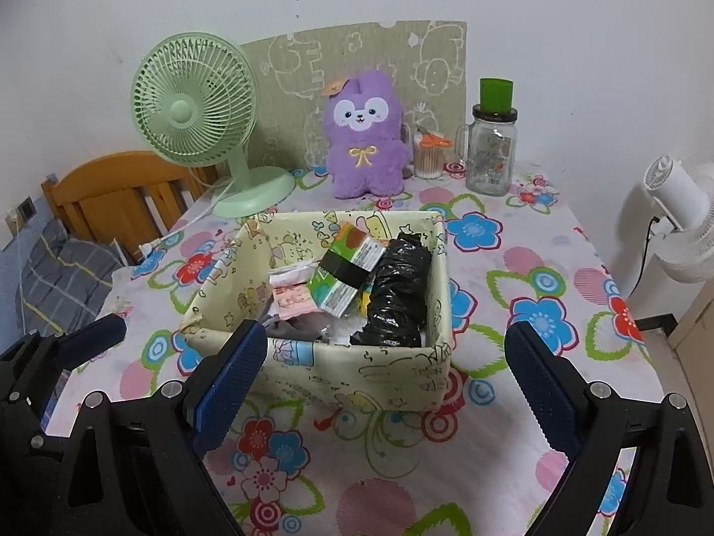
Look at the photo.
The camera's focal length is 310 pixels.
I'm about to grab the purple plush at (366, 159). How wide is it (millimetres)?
~121 millimetres
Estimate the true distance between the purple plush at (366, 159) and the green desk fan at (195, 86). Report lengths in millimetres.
~287 millimetres
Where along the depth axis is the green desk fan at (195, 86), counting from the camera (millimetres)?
~328 millimetres
